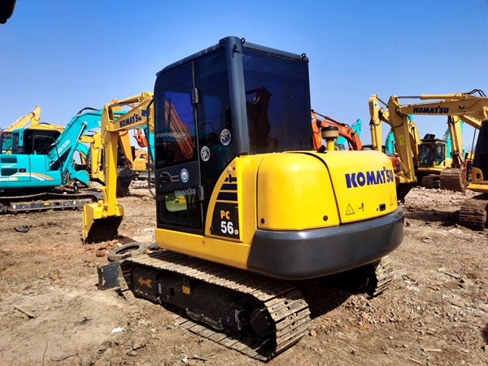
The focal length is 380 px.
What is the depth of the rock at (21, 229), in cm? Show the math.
Endpoints: (14, 229), (29, 229)
Actual span ≈ 34.6 cm
Span in the image = 29 - 14 = 15 px
Distance = focal length · actual span / span in the image = 380 · 34.6 / 15 = 876.5 cm
